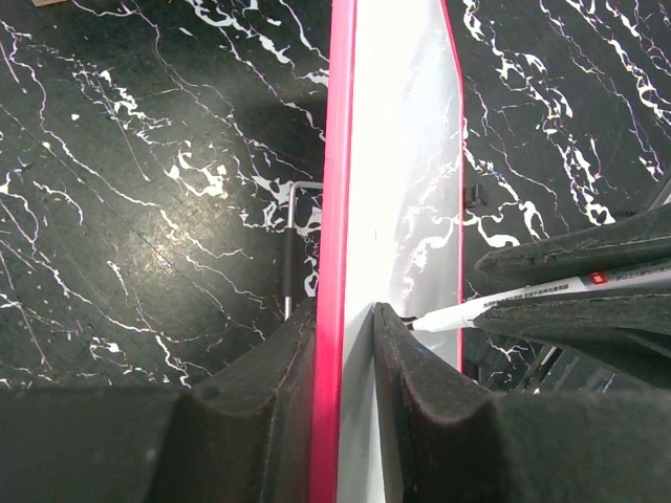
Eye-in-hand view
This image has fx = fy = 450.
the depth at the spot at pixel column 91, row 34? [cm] Its depth is about 32.6 centimeters.
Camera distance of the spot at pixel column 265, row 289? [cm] Roughly 35.0 centimeters from the viewpoint.
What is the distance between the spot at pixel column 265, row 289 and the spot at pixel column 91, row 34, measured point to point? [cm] That's roughly 22.0 centimeters.
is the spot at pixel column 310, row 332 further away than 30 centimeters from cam Nope
